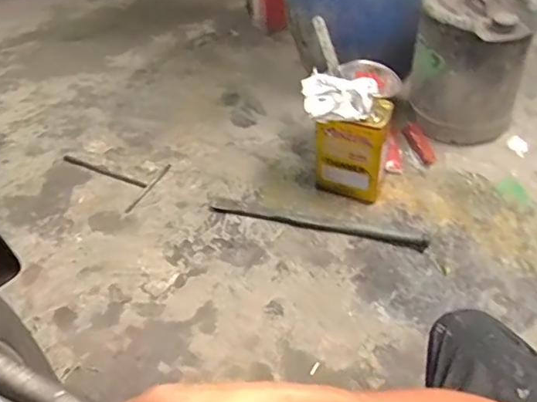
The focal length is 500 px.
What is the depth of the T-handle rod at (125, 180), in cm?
150.6
